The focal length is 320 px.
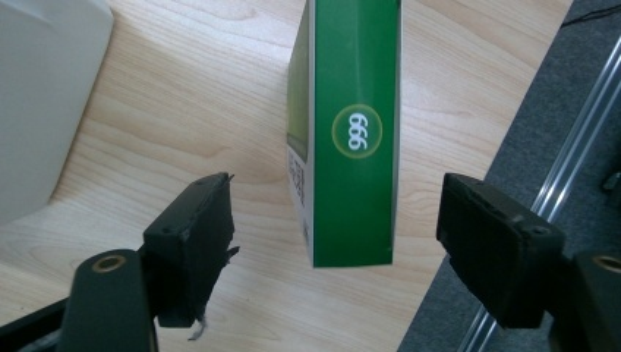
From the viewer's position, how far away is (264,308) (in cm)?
26.1

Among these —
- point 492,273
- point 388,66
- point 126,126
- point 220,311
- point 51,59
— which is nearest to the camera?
point 492,273

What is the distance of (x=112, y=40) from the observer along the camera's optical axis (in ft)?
0.712

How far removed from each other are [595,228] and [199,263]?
1332 mm

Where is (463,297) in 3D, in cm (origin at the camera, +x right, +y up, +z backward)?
(49.5, -38.5, -101.3)

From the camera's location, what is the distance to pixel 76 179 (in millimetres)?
231

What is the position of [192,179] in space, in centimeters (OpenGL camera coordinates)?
(-8.7, -0.2, -23.8)

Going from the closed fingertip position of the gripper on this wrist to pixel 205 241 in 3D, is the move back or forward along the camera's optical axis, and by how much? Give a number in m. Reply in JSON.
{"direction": "back", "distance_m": 0.032}

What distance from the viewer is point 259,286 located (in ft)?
0.844

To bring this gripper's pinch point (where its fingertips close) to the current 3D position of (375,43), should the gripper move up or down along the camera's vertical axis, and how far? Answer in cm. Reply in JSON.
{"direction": "up", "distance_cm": 4.9}

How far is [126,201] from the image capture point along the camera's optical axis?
0.777ft

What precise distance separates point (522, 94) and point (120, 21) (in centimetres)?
30.1

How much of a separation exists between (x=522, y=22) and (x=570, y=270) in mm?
246

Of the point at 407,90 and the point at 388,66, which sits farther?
the point at 407,90

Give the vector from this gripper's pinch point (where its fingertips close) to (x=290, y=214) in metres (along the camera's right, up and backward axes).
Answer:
(-0.023, -0.021, -0.137)

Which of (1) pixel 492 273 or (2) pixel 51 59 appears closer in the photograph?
(1) pixel 492 273

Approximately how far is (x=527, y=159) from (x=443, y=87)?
903 millimetres

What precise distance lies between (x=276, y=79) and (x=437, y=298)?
99.6 centimetres

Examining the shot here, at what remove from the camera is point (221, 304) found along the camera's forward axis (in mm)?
257

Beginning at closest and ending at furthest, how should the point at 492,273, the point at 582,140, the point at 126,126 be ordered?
the point at 492,273, the point at 126,126, the point at 582,140

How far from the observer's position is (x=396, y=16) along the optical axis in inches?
3.76

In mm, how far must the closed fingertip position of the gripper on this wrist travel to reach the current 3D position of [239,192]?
145

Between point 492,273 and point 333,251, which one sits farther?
point 333,251

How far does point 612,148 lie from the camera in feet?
3.173

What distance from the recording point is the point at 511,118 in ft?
0.823

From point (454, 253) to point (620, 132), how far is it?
126.0cm

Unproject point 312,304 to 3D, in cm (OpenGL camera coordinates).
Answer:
(0.3, -10.6, -26.4)
